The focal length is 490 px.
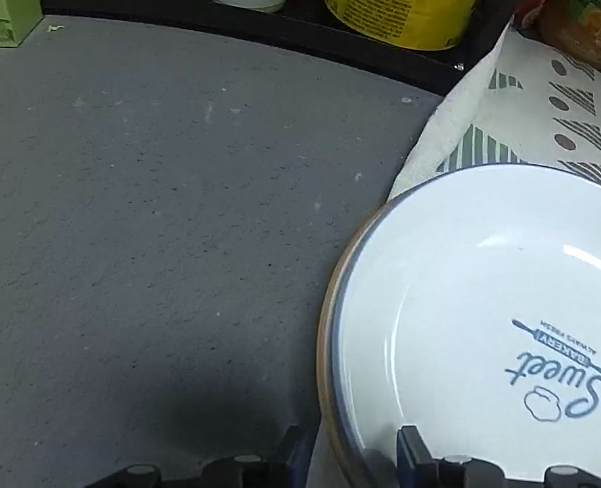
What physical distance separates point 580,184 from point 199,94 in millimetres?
219

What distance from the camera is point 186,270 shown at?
8.89 inches

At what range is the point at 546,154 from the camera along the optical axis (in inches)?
11.91

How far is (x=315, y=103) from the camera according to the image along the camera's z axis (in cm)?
29.3

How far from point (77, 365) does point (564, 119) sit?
0.36m

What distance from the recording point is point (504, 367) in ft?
0.62

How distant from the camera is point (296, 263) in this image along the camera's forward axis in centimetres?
23.6

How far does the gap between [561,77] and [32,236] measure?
1.318 ft

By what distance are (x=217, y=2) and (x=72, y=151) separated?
14.6 cm

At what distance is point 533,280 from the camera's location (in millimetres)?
210

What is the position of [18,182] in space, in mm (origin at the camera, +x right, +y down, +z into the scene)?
(-156, -39, 238)

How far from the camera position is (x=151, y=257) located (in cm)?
22.7

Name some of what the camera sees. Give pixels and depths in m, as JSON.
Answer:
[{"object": "large white plate", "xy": [543, 316], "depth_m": 0.201}]

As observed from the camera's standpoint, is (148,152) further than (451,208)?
Yes

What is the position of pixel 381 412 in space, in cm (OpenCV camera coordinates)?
(2.8, 5.9, 16.3)

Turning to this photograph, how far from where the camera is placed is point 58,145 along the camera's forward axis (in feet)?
0.83

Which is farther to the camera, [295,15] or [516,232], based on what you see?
[295,15]

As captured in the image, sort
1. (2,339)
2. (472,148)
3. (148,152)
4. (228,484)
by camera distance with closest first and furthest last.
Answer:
1. (228,484)
2. (2,339)
3. (148,152)
4. (472,148)
